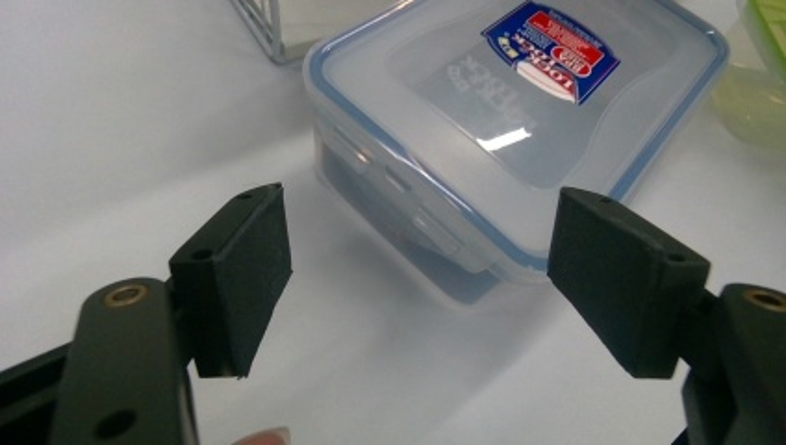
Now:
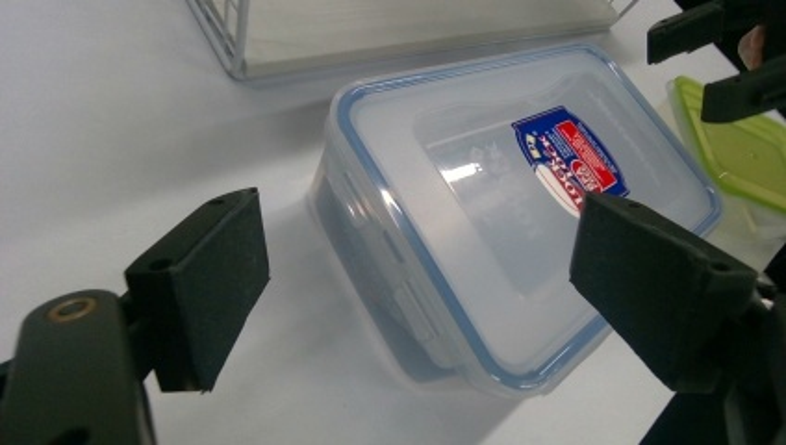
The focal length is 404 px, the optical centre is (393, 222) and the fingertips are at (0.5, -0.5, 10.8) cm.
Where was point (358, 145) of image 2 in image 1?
[339, 98]
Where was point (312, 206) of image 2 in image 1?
[321, 175]
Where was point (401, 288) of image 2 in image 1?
[418, 214]
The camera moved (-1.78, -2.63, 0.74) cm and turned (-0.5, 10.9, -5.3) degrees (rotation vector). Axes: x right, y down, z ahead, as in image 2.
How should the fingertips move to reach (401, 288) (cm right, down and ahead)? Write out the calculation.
Match in image 1: (418, 214)
Lens distortion: small
With the camera's turn undone = (418, 214) rotated by (0.5, -10.9, 5.3) degrees = (342, 209)
Disparity in y = 209 − 288 = -79 px
Pixels from centre = 209 − 222 = -13 px
Depth = (focal length × move down − pixels from centre × move ahead) ÷ disparity = (404 × (-2.63) − (-13) × 0.74) ÷ (-79) = (-1062.52 − (-9.62)) ÷ (-79) = -1052.9 ÷ (-79) = 13.3 cm
Right of the camera = (x − centre x) × depth ÷ focal length = (401 − 393) × 13.3 ÷ 404 = 0.3 cm
Down from the camera = (y − centre y) × depth ÷ focal length = (288 − 222) × 13.3 ÷ 404 = 2.2 cm
From the fingertips = (right, down, depth) − fingertips = (0.3, 2.2, 13.3) − (0.5, -0.5, 10.8) = (-0.2, 2.7, 2.5) cm
Between the fingers? no
